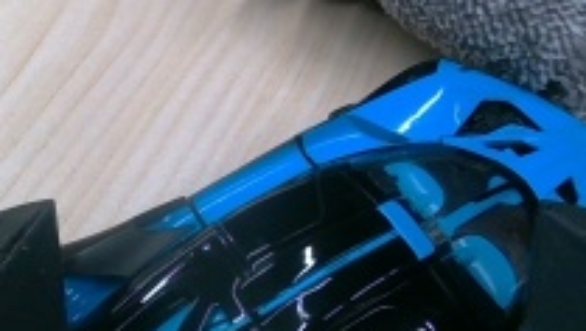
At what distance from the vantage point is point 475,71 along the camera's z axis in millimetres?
134

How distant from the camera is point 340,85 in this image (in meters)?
0.164

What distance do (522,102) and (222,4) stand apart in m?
0.092

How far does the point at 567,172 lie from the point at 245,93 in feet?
0.264

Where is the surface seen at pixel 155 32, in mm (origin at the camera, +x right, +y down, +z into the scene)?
(-39, -37, 171)

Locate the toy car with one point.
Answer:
[343, 309]

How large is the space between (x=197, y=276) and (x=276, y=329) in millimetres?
14

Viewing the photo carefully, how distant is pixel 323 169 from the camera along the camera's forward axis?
104mm

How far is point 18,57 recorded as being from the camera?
162 mm

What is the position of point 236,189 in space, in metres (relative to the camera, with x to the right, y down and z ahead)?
(-0.010, 0.004, 0.101)

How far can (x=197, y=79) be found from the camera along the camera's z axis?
162 millimetres

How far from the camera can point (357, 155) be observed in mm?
107

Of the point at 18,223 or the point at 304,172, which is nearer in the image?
the point at 18,223

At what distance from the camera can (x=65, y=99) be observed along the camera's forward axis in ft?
0.510

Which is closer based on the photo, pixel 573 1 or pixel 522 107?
pixel 522 107

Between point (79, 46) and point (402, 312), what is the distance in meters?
0.121

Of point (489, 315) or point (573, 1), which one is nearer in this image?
point (489, 315)

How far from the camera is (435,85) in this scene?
12.0 cm
